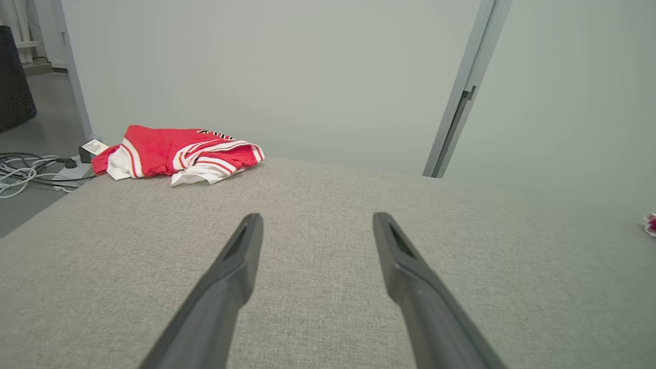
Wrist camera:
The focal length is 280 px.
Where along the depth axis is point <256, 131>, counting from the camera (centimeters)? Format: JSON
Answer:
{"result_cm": 77.5}
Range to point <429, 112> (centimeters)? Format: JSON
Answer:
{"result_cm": 73.8}
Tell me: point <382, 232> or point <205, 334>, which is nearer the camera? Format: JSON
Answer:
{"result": "point <205, 334>"}
